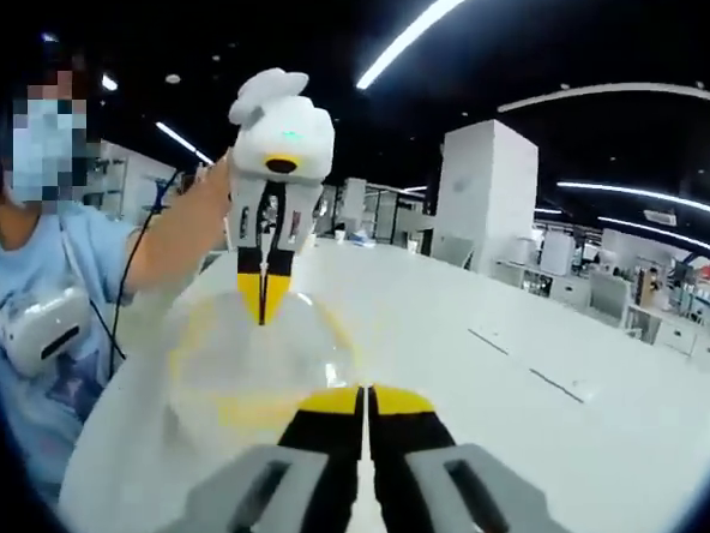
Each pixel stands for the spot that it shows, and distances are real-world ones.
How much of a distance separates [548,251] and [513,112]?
6.127 feet

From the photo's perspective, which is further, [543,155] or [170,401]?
[543,155]

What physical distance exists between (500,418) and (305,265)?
76.9 centimetres

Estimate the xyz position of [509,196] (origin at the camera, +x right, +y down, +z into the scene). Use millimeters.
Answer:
(1925, -907, 2669)

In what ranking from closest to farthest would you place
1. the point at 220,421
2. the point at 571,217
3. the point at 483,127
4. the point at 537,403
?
the point at 220,421
the point at 537,403
the point at 483,127
the point at 571,217

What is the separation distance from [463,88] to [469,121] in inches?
31.40

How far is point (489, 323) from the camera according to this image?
49.9 centimetres

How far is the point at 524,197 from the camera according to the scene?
9.066 feet

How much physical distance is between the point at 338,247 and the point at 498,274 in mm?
2283

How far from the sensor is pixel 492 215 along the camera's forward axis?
103.28 inches

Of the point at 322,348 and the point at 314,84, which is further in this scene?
the point at 314,84

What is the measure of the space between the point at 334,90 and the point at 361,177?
11.735 ft

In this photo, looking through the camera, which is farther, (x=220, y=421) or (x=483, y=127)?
(x=483, y=127)

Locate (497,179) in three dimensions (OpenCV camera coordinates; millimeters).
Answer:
(1694, -1069, 2569)

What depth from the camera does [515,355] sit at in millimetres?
345

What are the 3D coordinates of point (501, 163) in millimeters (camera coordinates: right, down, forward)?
(1795, -1295, 2558)

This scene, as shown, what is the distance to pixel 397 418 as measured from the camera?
7.6 cm

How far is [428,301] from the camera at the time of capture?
0.623 m

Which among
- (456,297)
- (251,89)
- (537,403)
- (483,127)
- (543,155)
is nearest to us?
(251,89)

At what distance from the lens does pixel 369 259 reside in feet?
3.890

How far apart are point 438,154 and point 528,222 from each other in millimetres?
1934

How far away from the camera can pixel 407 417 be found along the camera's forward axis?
76mm

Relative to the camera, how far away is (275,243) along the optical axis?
205mm
